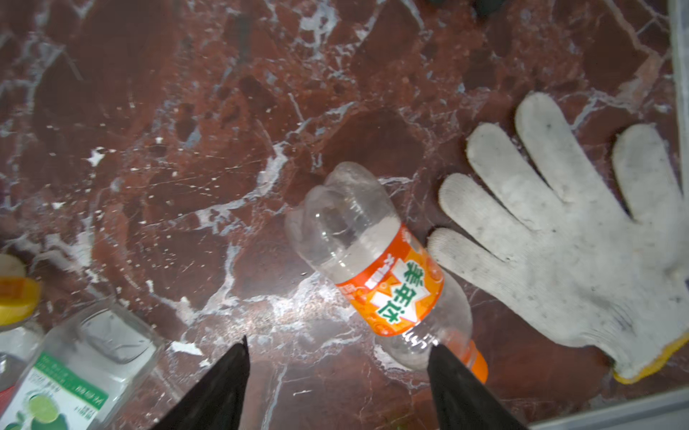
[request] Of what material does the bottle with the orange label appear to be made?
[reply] Clear plastic
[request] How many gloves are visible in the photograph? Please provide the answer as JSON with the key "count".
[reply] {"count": 1}
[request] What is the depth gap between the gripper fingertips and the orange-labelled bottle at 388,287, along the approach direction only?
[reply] Roughly 3.8 centimeters.
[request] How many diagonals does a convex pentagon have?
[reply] A convex pentagon has five diagonals.
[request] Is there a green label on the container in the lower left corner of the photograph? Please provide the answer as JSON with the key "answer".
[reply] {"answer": "yes"}
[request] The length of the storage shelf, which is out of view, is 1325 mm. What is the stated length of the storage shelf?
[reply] The stated length of the storage shelf is 1325 mm.
